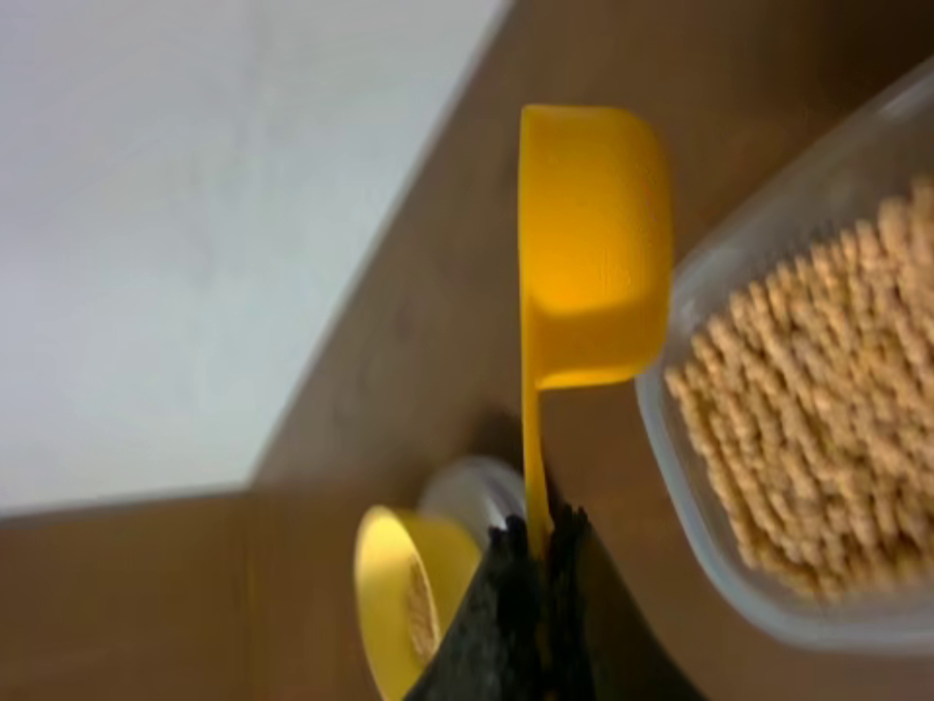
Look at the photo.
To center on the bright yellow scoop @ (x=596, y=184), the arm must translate right.
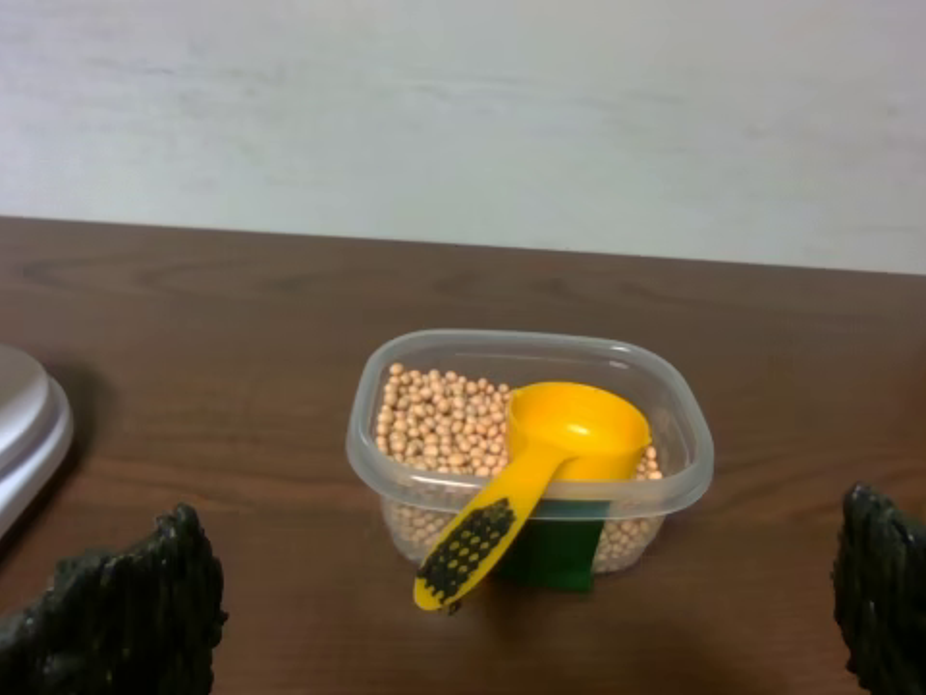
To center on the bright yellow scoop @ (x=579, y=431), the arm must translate right.
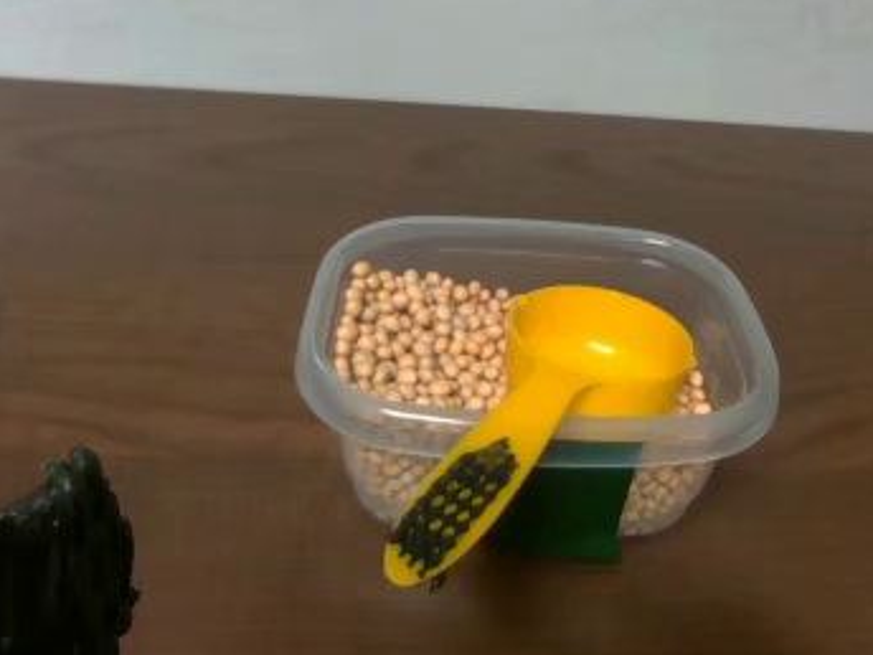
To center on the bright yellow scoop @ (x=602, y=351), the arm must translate right.
